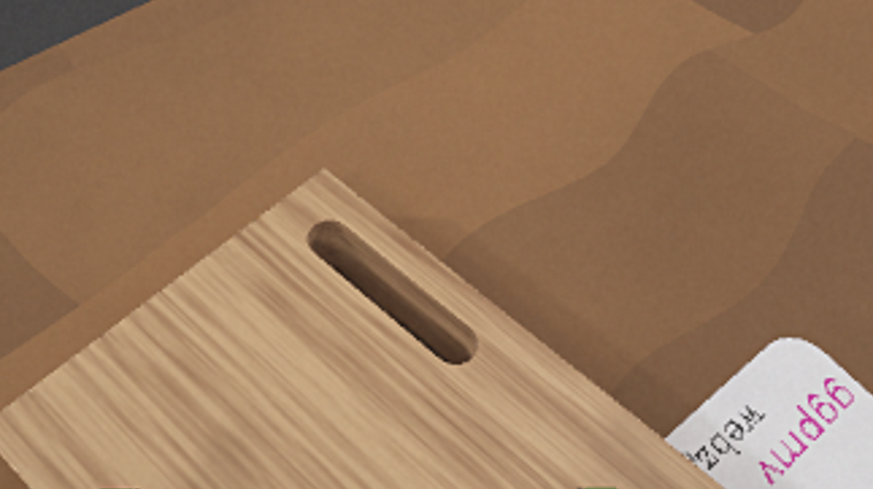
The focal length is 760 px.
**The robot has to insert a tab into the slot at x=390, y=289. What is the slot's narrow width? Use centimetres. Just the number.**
1.1

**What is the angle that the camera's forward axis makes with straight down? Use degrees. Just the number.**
35

